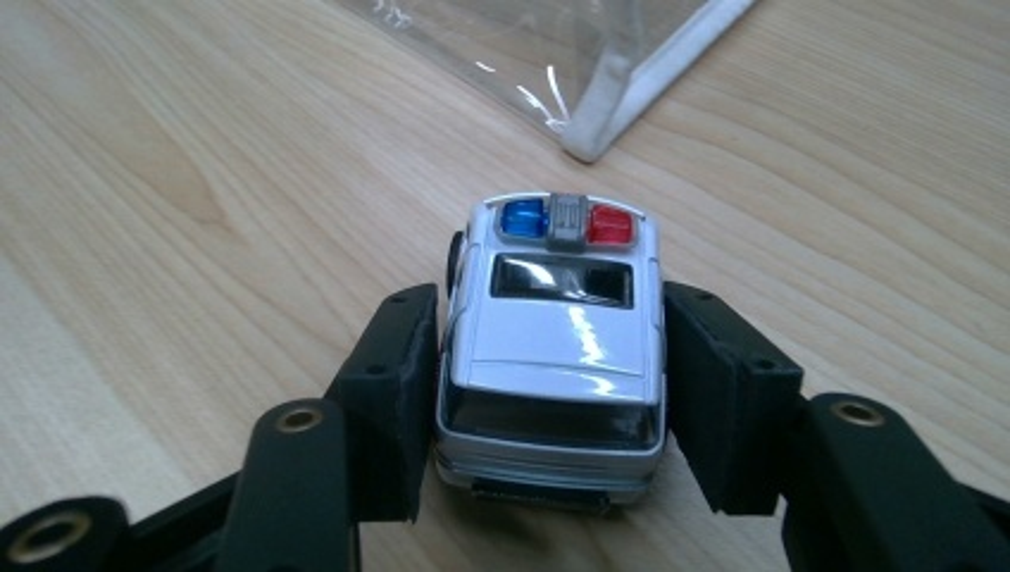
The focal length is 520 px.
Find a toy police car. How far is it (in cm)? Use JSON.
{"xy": [551, 387], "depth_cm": 7.3}
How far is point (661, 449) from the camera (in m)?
0.07
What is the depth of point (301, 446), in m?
0.06
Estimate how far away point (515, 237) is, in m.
0.09
